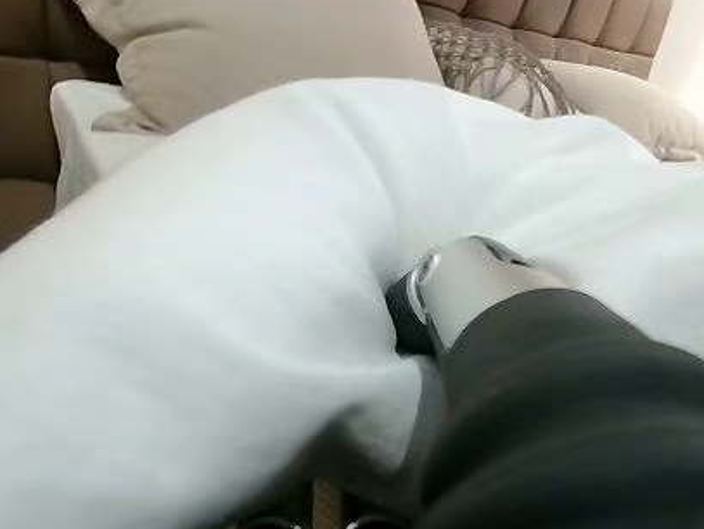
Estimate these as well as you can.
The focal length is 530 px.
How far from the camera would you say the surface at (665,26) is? approx. 172.7 cm
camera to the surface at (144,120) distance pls approx. 68.8 cm
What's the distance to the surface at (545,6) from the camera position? approx. 141.5 cm
